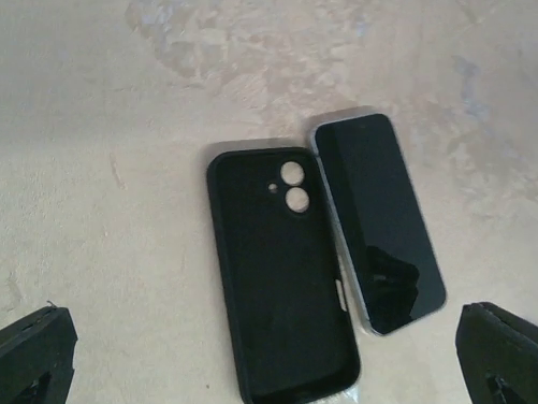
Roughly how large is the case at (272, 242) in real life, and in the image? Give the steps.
Actual size ≈ 15.2 cm
Opposite edges: (254, 150), (305, 403)
Size in the image = √((305 - 254)² + (403 - 150)²) = 258 px
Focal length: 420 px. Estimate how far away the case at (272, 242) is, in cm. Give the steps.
Depth = focal length · actual size / size in the image = 420 · 15.2 / 258 = 24.7 cm
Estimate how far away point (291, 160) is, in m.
0.279
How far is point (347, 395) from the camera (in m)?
0.259
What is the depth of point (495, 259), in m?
0.331
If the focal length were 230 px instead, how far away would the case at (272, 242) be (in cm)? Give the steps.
Depth = focal length · actual size / size in the image = 230 · 15.2 / 258 = 13.6 cm
